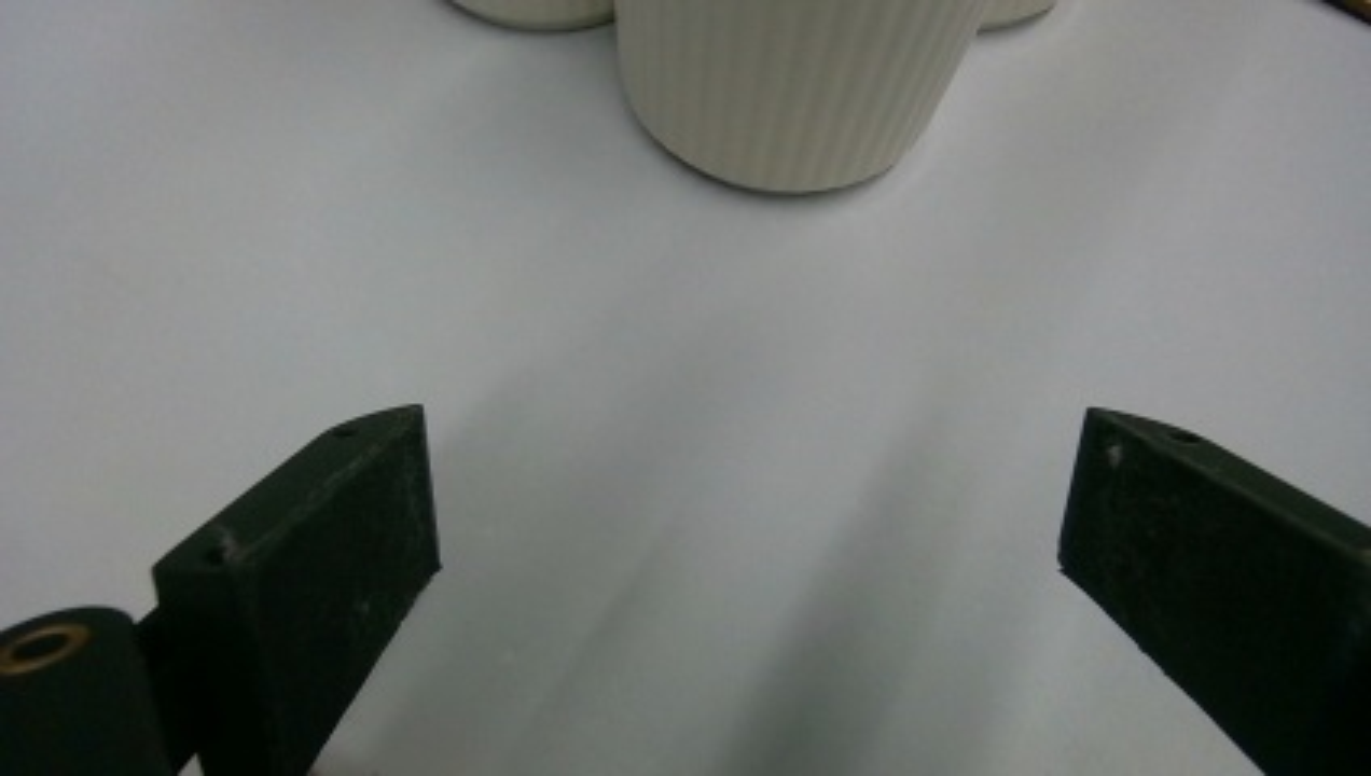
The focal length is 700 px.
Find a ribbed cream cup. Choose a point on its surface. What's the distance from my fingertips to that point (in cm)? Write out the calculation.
Where the fingertips would meet: pixel (745, 434), depth ≈ 11.4 cm
Ribbed cream cup: pixel (784, 88), depth ≈ 14.5 cm
Forward = object depth - fingertip depth = 14.5 - 11.4 = 3.1 cm
Right of the fingertips ≈ 1.1 cm
Down from the fingertips ≈ -6.9 cm
Distance = √(forward² + right² + down²) = √(3.1² + 1.1² + (-6.9)²) = 7.6 cm
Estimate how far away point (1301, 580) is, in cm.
6.2
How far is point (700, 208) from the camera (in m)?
0.18
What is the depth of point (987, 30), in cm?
21.2
